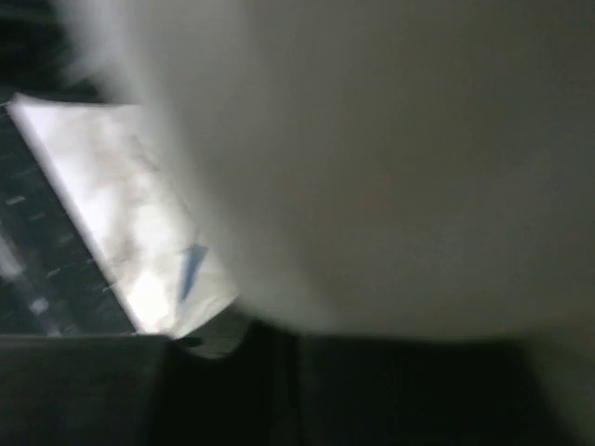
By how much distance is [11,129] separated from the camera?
0.248 metres

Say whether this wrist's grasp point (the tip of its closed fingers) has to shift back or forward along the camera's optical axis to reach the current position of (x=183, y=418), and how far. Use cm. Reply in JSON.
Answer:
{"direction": "back", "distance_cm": 11.4}

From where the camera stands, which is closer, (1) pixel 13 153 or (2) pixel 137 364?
(2) pixel 137 364

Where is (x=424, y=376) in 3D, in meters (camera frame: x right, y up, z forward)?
(0.011, -0.014, 0.033)

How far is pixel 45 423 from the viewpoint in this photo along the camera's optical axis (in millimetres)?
30

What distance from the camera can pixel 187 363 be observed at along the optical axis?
3.6cm

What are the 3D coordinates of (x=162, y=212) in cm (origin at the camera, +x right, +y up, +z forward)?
(-9.8, 0.9, 26.0)

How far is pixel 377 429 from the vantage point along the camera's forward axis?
0.030 meters

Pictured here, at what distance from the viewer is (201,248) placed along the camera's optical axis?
0.876 ft

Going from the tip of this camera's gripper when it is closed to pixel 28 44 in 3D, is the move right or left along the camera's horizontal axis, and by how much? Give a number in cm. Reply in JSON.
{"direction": "left", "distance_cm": 6.5}

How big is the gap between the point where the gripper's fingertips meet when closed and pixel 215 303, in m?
0.147

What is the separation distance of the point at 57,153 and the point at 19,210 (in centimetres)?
5.3

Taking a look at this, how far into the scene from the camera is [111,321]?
0.284 meters

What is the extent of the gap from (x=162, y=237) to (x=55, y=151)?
0.093 metres

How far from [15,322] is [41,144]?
0.146 metres

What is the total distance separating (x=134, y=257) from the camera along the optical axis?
270mm

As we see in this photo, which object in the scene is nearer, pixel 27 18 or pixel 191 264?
pixel 27 18

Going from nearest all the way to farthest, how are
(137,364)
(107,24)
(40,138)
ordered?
(137,364)
(107,24)
(40,138)

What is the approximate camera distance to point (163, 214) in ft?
0.855

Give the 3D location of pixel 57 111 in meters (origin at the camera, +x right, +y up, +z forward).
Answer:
(-0.163, 0.076, 0.244)

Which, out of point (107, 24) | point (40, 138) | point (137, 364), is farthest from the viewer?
point (40, 138)

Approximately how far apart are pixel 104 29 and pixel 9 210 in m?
0.236

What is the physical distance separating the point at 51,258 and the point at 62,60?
22.1cm

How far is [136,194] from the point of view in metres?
0.258

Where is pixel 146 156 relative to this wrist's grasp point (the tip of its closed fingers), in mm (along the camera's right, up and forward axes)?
(-98, 65, 101)

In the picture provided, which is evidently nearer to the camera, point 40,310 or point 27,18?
point 27,18

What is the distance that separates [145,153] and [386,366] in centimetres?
25.2
